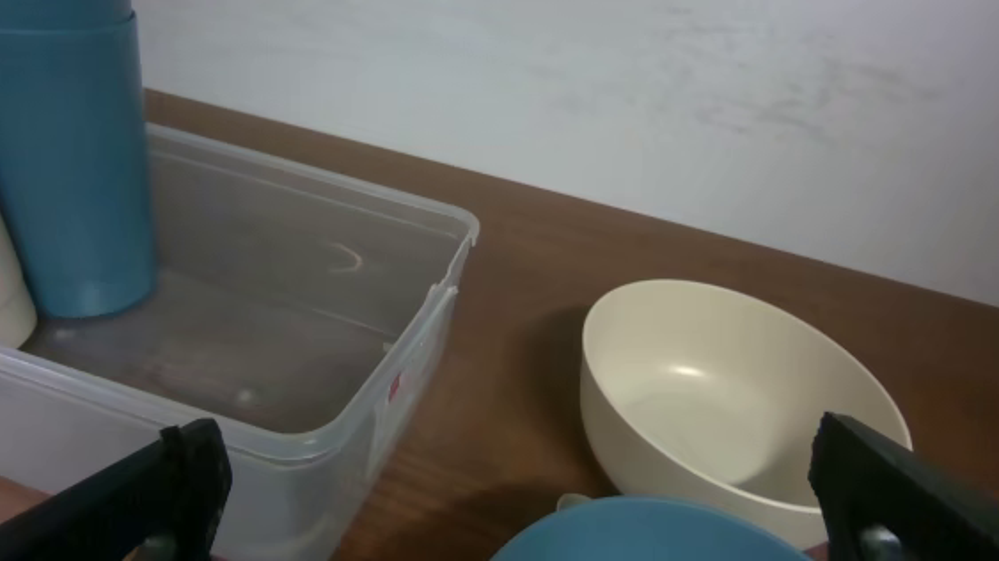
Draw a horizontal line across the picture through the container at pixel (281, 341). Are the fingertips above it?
No.

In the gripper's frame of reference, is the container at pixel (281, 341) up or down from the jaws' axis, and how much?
5.3 inches down.

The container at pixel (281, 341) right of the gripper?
No.

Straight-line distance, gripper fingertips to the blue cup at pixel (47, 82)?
11.5 inches.

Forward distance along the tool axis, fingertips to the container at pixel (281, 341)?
8.9 inches.

